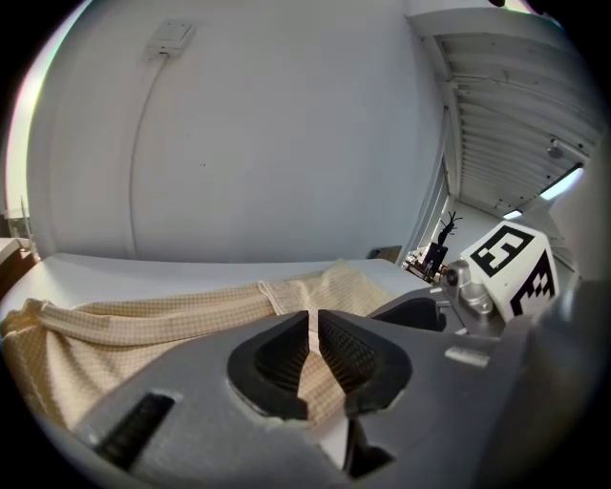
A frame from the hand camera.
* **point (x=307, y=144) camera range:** 0.361 m
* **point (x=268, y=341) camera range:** 0.063 m
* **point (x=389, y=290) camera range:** 0.350 m
